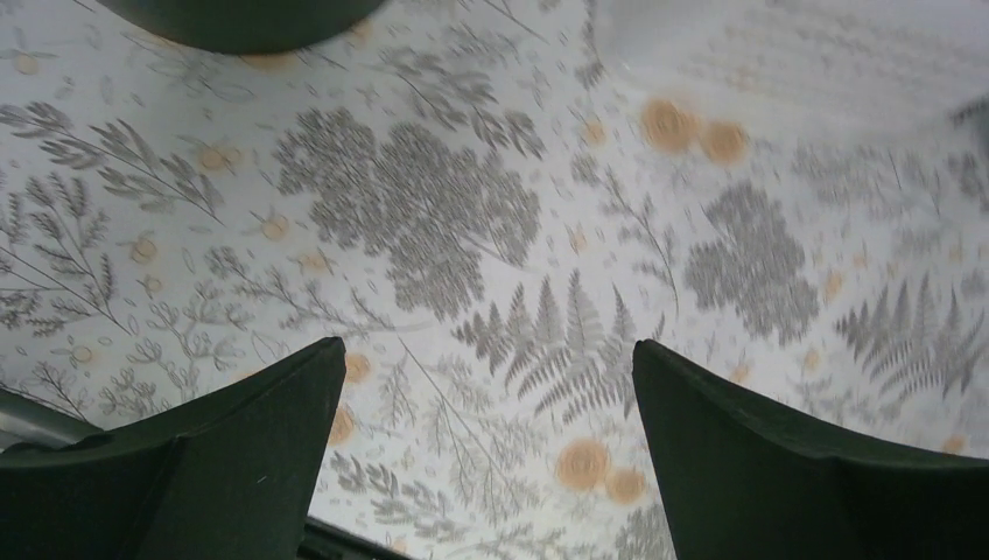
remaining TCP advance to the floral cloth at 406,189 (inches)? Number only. 5.8
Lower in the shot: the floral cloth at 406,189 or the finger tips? the finger tips
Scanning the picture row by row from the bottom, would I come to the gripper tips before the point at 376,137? yes
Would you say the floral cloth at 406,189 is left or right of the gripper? left
